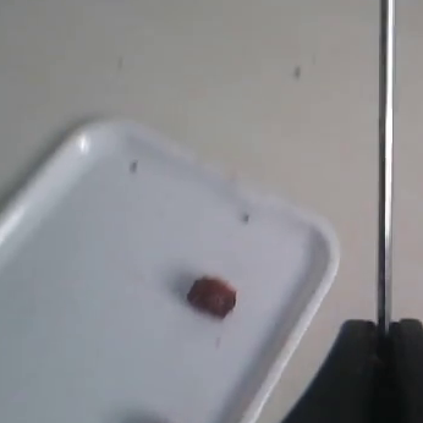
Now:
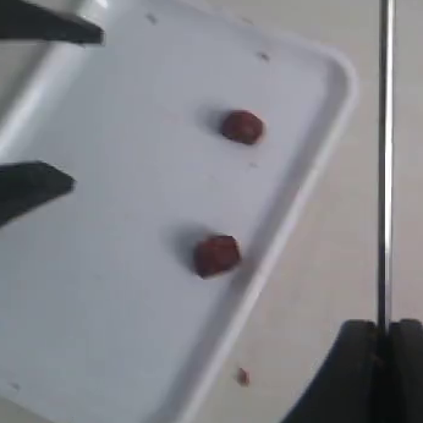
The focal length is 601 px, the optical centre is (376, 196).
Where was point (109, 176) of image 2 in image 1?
[53, 345]
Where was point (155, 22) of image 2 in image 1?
[134, 172]
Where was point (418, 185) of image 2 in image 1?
hidden
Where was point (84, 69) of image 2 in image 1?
[50, 219]
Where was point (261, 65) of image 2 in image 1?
[239, 227]
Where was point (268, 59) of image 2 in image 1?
[248, 221]
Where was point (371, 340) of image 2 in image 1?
on the gripper
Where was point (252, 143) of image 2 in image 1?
[222, 315]
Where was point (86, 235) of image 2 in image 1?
[13, 416]
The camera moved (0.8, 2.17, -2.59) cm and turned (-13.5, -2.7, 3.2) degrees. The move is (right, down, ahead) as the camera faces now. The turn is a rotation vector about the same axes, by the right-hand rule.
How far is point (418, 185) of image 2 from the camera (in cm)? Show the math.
Same point in image 1: hidden, so can't triangulate
Depth ~ 36.0 cm
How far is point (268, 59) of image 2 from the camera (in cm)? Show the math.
Same point in image 1: (248, 221)
Lens distortion: small
Corrected for the turn = (248, 221) rotated by (13.5, 2.7, -3.2) degrees = (273, 85)
Disparity in y = 85 - 59 = 26 px
Pixels from centre = 85 - 196 = -111 px
Depth = (focal length * move down - pixels from centre * move ahead) / disparity = (601 * 2.17 - (-111) * (-2.59)) / 26 = (1304.17 - 287.49) / 26 = 1016.68 / 26 = 39.1 cm
